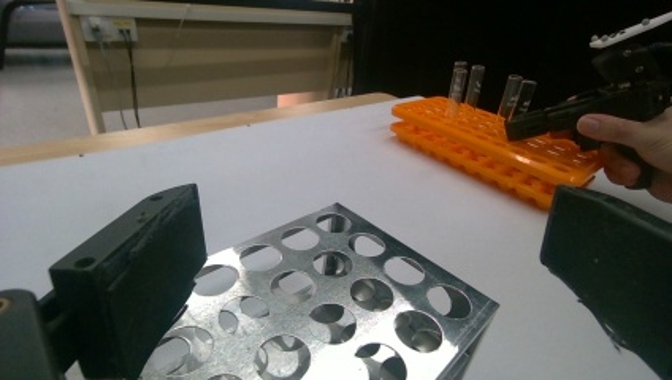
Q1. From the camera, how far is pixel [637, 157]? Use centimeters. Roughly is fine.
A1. 35 centimeters.

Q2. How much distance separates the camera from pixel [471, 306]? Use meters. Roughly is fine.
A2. 0.15 meters.

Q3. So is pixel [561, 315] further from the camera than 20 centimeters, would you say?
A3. Yes.

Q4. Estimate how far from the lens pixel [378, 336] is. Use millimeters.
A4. 129 millimeters.

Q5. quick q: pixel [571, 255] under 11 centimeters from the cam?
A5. Yes.

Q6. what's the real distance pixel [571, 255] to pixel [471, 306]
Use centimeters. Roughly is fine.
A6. 7 centimeters.

